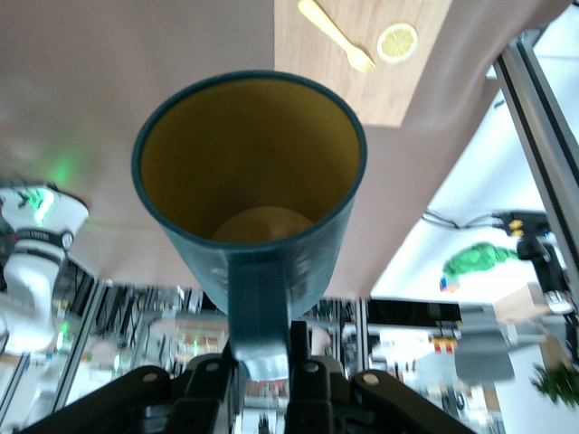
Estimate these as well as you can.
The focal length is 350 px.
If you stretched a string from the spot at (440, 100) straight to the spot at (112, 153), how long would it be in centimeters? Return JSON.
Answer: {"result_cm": 69.3}
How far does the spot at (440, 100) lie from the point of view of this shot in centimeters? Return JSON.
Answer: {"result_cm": 61.2}
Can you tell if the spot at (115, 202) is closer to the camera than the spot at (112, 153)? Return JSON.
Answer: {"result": false}
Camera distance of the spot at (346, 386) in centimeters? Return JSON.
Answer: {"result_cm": 11.5}
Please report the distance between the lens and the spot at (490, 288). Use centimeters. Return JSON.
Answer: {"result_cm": 140.1}
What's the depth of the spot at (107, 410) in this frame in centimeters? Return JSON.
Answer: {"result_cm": 9.4}
